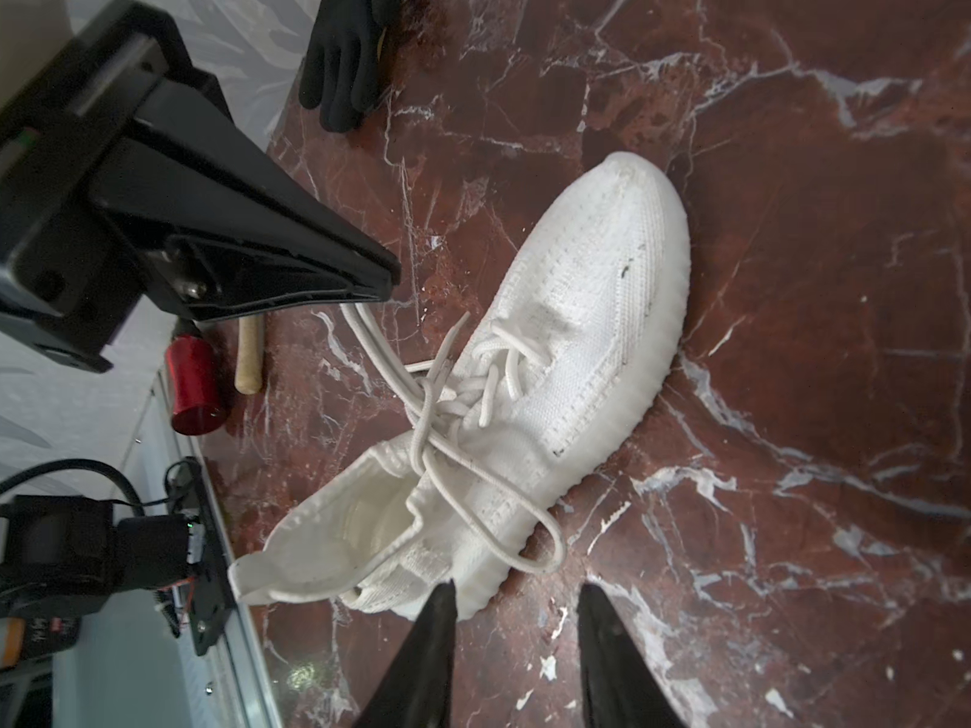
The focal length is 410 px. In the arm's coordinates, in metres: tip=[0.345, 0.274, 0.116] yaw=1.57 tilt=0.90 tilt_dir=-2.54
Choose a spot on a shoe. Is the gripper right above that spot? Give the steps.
Shoe: at (431, 511)
Where the gripper would land: (650, 538)
Error right in the image ~ -0.067 m
Error up in the image ~ 0.013 m
Image right, in the arm's axes = (cos(yaw), sin(yaw)) = (cos(1.57), sin(1.57)) = (0.001, 1.000)
Image up, in the arm's axes = (-sin(yaw), cos(yaw)) = (-1.000, 0.001)
Move = error right * image right + error up * image up = -0.067 * (0.001, 1.000) + 0.013 * (-1.000, 0.001) = (-0.013, -0.067) m
Target = tip + move = (0.345, 0.274) + (-0.013, -0.067) = (0.332, 0.207) m
Distance to move = sqrt((-0.013)**2 + (-0.067)**2) = 0.068 m
Lined up (within 0.02 m)? 0.068 >= 0.02, so no
